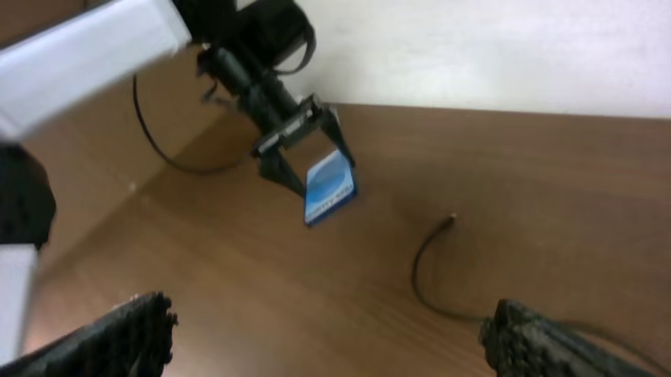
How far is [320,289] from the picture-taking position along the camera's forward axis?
0.461m

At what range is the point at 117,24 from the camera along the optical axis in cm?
28.5

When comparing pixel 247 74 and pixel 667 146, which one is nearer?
pixel 247 74

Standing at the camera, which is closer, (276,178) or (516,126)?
(276,178)

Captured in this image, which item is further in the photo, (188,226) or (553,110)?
(188,226)

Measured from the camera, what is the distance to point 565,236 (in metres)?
0.390

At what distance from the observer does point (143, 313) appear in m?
0.083

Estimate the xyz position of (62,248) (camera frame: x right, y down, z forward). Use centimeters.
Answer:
(-65.1, 14.8, 81.2)

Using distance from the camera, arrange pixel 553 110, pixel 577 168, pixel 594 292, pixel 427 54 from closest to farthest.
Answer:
pixel 594 292
pixel 577 168
pixel 553 110
pixel 427 54

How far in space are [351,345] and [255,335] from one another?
0.448 ft

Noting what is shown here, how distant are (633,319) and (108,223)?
0.964m

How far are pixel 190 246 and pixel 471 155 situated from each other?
1.714 ft

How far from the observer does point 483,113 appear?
0.601 m

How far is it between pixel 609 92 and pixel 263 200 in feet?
1.878

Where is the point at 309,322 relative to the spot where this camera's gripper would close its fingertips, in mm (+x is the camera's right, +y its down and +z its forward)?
(-29, 136, 336)

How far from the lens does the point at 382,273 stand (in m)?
0.443

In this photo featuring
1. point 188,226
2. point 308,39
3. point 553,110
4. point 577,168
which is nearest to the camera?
point 308,39

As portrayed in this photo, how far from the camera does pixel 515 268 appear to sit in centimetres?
38.4

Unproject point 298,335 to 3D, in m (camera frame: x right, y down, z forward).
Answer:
(-0.043, 0.186, 0.424)

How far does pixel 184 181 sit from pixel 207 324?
44.1cm

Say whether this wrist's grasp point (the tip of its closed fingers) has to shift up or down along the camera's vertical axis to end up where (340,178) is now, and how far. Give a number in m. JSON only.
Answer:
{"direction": "up", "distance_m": 0.045}

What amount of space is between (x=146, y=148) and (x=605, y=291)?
100.0 centimetres

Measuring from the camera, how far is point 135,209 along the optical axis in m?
0.818

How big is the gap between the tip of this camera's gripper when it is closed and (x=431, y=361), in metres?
0.309

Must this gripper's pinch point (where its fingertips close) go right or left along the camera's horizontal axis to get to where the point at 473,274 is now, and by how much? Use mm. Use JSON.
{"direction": "right", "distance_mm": 165}

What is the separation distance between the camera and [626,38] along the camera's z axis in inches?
16.35

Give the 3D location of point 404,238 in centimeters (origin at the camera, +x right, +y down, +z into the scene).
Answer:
(9.9, 7.1, 47.2)
